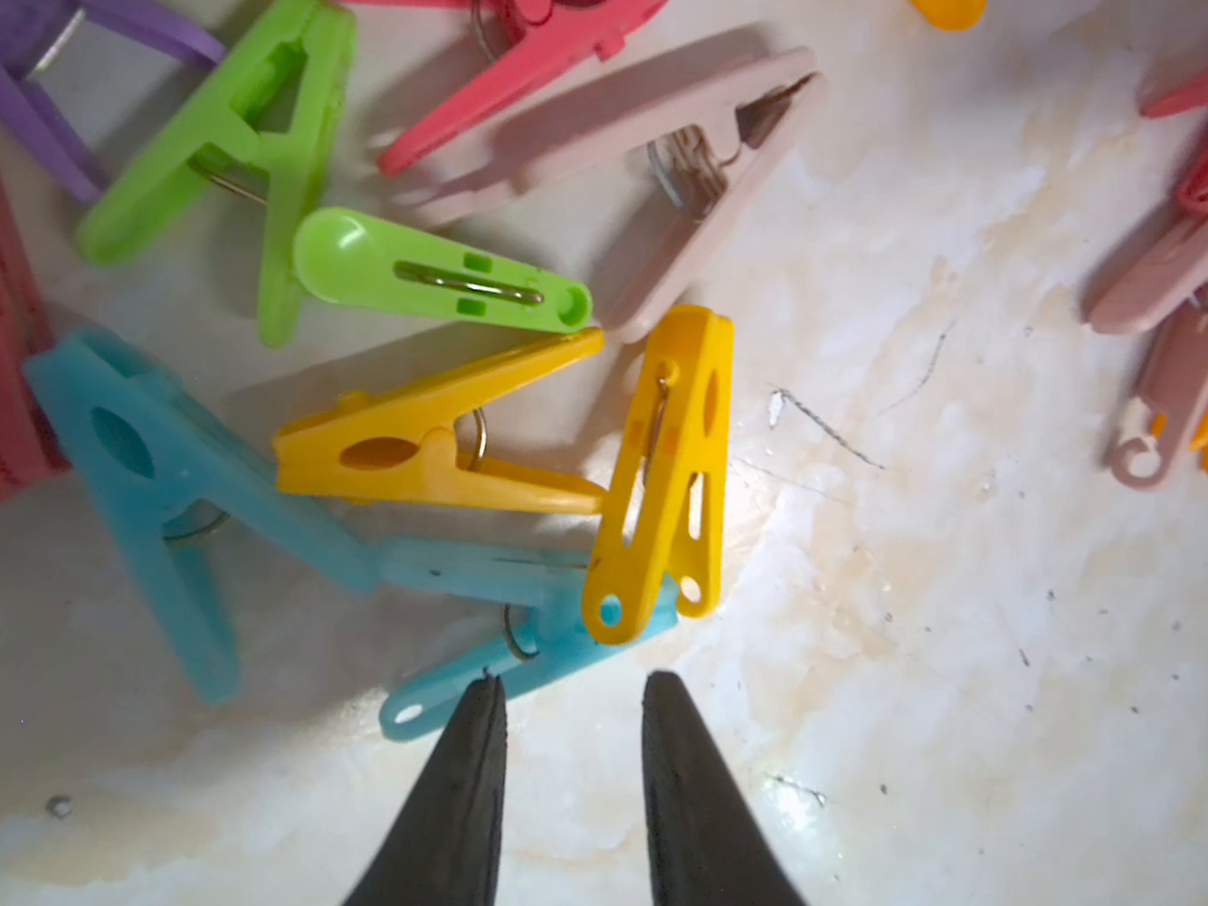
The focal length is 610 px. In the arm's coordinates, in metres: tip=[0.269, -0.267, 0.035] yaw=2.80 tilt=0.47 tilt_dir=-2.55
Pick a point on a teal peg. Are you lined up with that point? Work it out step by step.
Teal peg: at (518, 669)
Spot straight below the gripper: (537, 665)
Error right in the image ≈ -0.003 m
Error up in the image ≈ -0.001 m
Image right, in the arm's axes = (cos(yaw), sin(yaw)) = (cos(2.80), sin(2.80)) = (-0.942, 0.335)
Image up, in the arm's axes = (-sin(yaw), cos(yaw)) = (-0.335, -0.942)
Move = error right * image right + error up * image up = -0.003 * (-0.942, 0.335) + (-0.001) * (-0.335, -0.942) = (0.003, 0.000) m
New position = tip + move = (0.269, -0.267) + (0.003, 0.000) = (0.272, -0.267) m
Distance to move = sqrt(0.003^2 + 0.000^2) = 0.003 m
Lined up (within 0.02 m)? 0.003 < 0.02, so yes
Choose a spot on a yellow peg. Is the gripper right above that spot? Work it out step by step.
Yellow peg: at (668, 473)
Spot straight below the gripper: (537, 665)
Error right in the image ≈ 0.020 m
Error up in the image ≈ 0.035 m
Image right, in the arm's axes = (cos(yaw), sin(yaw)) = (cos(2.80), sin(2.80)) = (-0.942, 0.335)
Image up, in the arm's axes = (-sin(yaw), cos(yaw)) = (-0.335, -0.942)
Move = error right * image right + error up * image up = 0.020 * (-0.942, 0.335) + 0.035 * (-0.335, -0.942) = (-0.031, -0.026) m
New position = tip + move = (0.269, -0.267) + (-0.031, -0.026) = (0.238, -0.293) m
Distance to move = sqrt((-0.031)^2 + (-0.026)^2) = 0.040 m
Lined up (within 0.02 m)? 0.040 >= 0.02, so no
